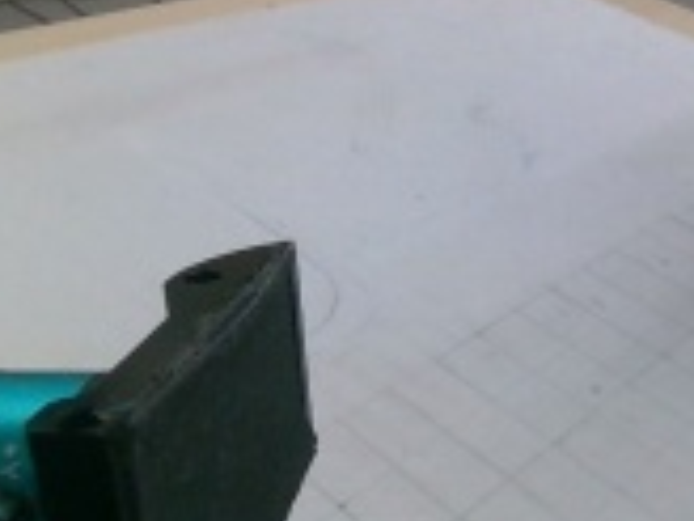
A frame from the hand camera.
Q: distance camera point column 243, row 468
Give it in meters.
A: 0.087m or so.
Q: Which lies at a shorter distance from the camera: point column 14, row 349 or point column 234, row 61?
A: Point column 14, row 349 is the nearer one.
Q: What's the 3D distance point column 408, row 434 to point column 234, row 61 (meters)?
A: approx 0.259m
